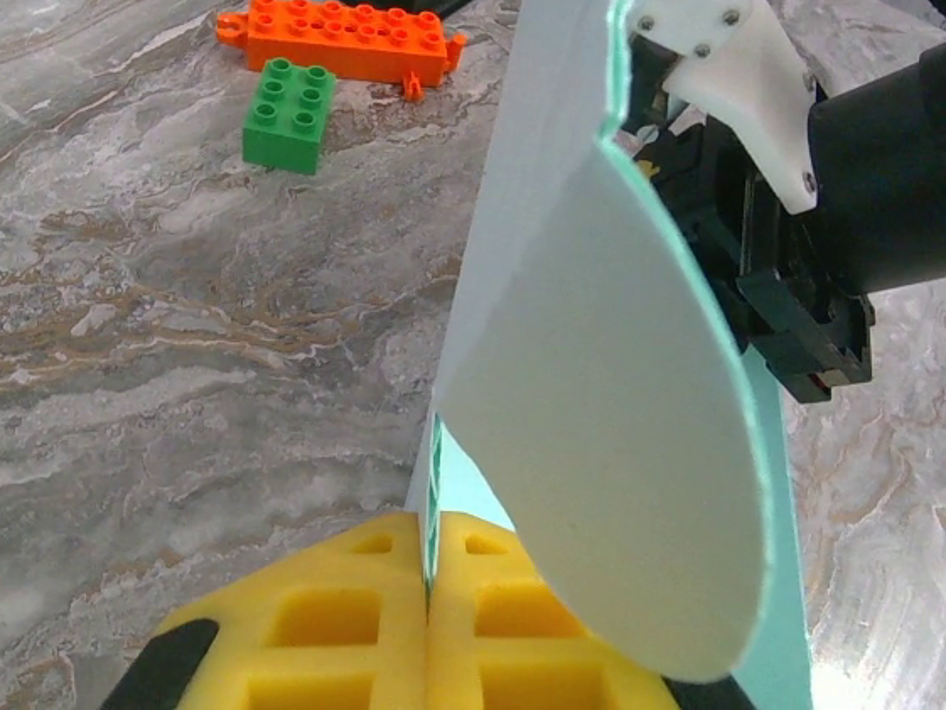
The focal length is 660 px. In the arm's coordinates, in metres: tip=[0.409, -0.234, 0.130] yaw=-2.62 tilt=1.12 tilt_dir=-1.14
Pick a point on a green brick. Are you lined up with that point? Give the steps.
Green brick: at (292, 102)
Going straight down, the gripper lands at: (423, 555)
Offset right in the image ≈ -0.041 m
Offset up in the image ≈ 0.213 m
Image right, in the arm's axes = (cos(yaw), sin(yaw)) = (cos(-2.62), sin(-2.62)) = (-0.867, -0.498)
Image up, in the arm's axes = (-sin(yaw), cos(yaw)) = (0.498, -0.867)
Move = offset right × image right + offset up × image up = -0.041 × (-0.867, -0.498) + 0.213 × (0.498, -0.867) = (0.142, -0.164) m
New position = tip + move = (0.409, -0.234) + (0.142, -0.164) = (0.551, -0.398) m
Distance to move = √(0.142² + (-0.164)²) = 0.217 m
Lined up (within 0.02 m)? 0.217 ≥ 0.02, so no
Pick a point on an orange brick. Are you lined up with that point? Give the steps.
Orange brick: at (360, 43)
Going straight down, the gripper lands at: (423, 555)
Offset right in the image ≈ -0.016 m
Offset up in the image ≈ 0.265 m
Image right, in the arm's axes = (cos(yaw), sin(yaw)) = (cos(-2.62), sin(-2.62)) = (-0.867, -0.498)
Image up, in the arm's axes = (-sin(yaw), cos(yaw)) = (0.498, -0.867)
Move = offset right × image right + offset up × image up = -0.016 × (-0.867, -0.498) + 0.265 × (0.498, -0.867) = (0.146, -0.222) m
New position = tip + move = (0.409, -0.234) + (0.146, -0.222) = (0.555, -0.456) m
Distance to move = √(0.146² + (-0.222)²) = 0.266 m
Lined up (within 0.02 m)? 0.266 ≥ 0.02, so no
